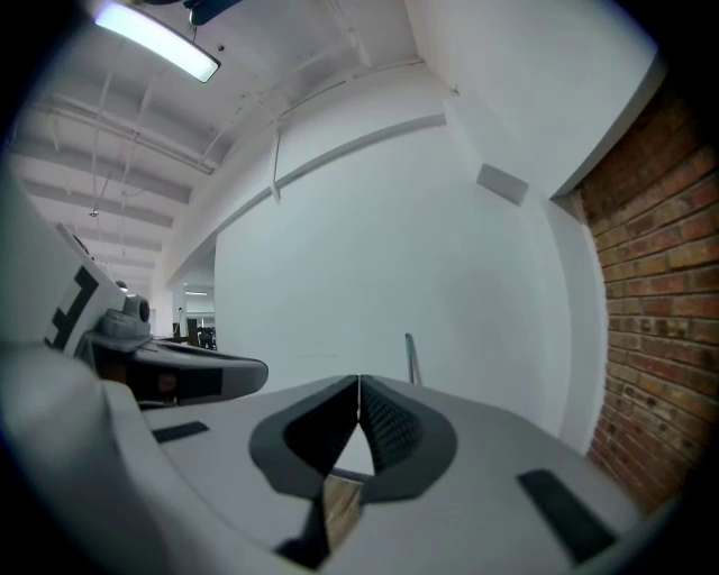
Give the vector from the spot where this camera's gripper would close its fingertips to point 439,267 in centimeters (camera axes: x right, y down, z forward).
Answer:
(34.0, -13.7, 56.8)

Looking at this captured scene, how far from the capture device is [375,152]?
0.816 metres

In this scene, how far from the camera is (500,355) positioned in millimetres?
552

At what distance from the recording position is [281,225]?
102.6cm

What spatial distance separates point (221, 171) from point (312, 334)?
7.509ft

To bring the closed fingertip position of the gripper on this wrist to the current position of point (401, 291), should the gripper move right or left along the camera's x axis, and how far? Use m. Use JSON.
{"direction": "right", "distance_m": 0.185}

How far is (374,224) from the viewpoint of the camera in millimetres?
793

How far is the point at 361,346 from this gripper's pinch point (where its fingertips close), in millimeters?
705

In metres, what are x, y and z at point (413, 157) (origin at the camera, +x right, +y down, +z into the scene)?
(0.278, -0.679, 0.737)

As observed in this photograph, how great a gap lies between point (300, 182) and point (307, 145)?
0.290 metres

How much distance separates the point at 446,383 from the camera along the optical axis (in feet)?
2.040

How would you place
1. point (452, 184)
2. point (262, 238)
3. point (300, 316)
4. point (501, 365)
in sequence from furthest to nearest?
point (262, 238)
point (300, 316)
point (452, 184)
point (501, 365)

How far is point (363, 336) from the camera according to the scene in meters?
0.775

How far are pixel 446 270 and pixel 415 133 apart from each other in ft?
2.646

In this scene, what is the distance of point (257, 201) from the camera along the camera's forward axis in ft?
3.771

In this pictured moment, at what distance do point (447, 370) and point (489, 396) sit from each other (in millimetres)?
234

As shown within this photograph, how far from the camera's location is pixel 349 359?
0.789m

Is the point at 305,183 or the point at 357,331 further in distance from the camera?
the point at 305,183

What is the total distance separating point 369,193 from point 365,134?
16.01 inches

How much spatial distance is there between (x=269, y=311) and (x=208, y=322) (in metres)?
4.054

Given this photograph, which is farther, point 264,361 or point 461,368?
point 264,361

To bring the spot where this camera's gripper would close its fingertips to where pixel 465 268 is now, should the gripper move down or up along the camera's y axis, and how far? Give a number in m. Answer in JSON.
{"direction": "up", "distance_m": 0.131}

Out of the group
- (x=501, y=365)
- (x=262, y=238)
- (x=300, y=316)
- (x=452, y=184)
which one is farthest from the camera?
(x=262, y=238)

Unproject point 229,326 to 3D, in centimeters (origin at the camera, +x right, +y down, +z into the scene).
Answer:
(-108.5, 32.0, 118.6)

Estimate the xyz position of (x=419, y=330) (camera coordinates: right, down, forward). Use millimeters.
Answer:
(249, 183, 686)

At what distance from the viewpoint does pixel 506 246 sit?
0.574m

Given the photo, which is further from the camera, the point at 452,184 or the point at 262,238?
the point at 262,238
